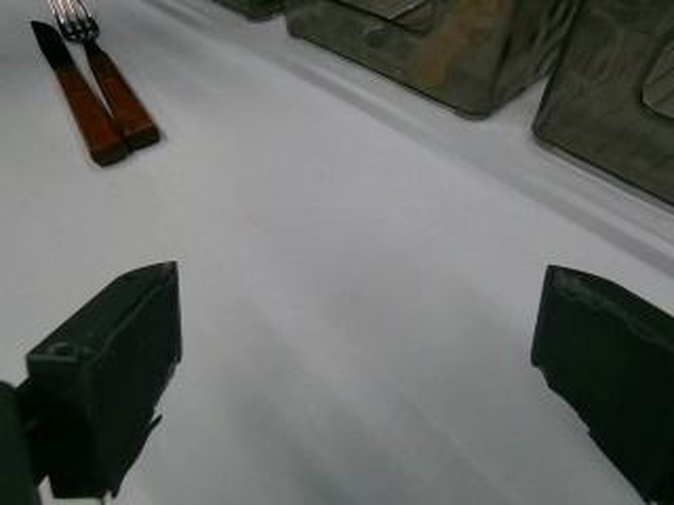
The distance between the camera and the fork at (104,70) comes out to 9.9 inches.
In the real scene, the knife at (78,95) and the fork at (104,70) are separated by 1.0 inches, point to point.
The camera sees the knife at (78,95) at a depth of 9.3 inches.
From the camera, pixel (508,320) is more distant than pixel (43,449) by 3.5 inches.
